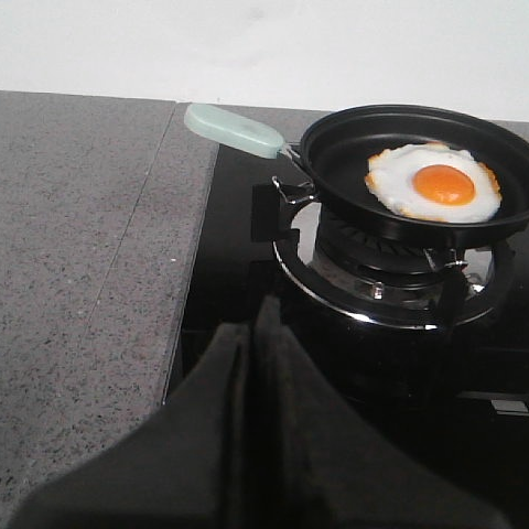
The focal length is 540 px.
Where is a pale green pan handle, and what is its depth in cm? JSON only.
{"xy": [234, 129], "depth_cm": 34.4}
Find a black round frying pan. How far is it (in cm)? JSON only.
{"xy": [345, 163], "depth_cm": 40.9}
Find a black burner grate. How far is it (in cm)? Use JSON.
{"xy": [391, 266], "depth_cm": 36.4}
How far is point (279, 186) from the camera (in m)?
0.371
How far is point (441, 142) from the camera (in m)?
0.427
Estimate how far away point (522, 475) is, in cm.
27.6
